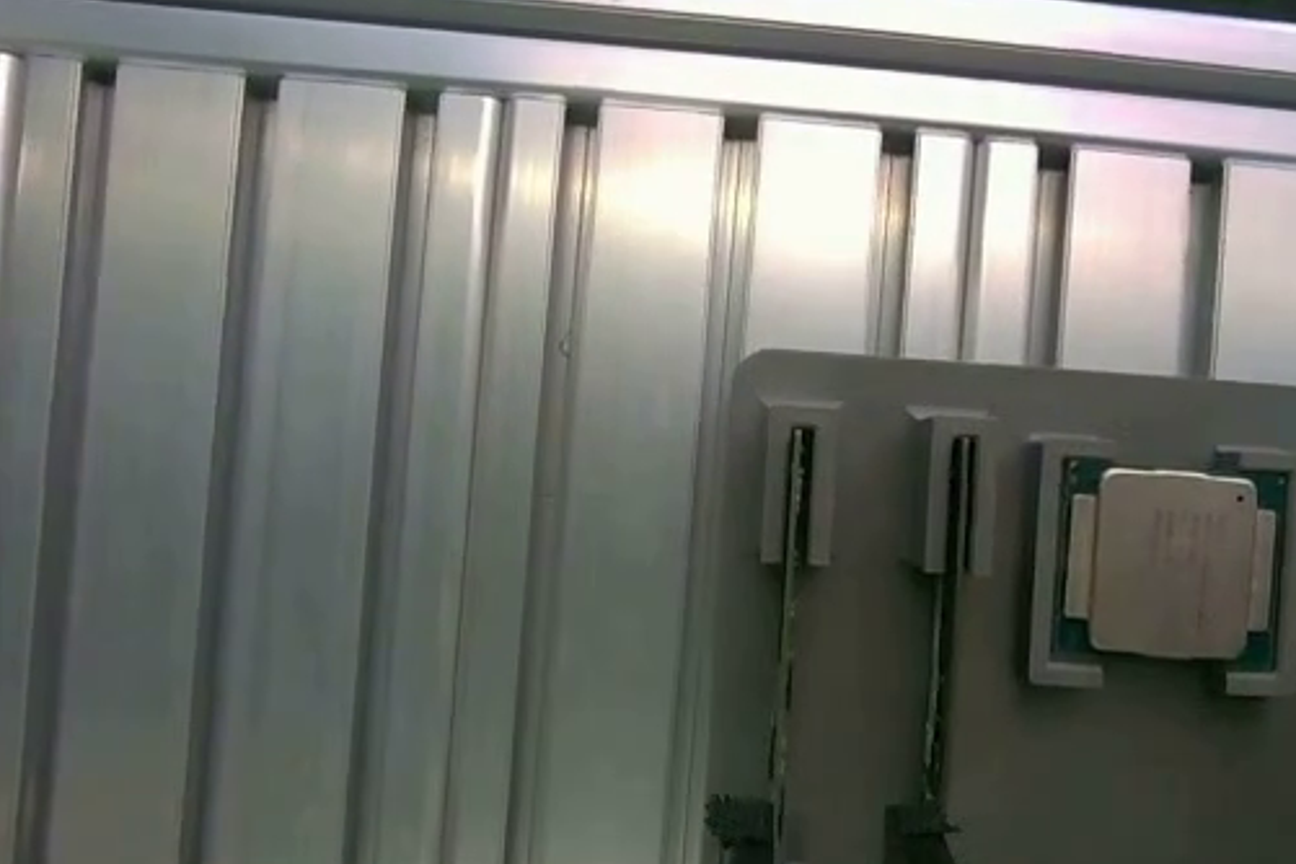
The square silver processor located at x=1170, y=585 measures 3.9 cm across.
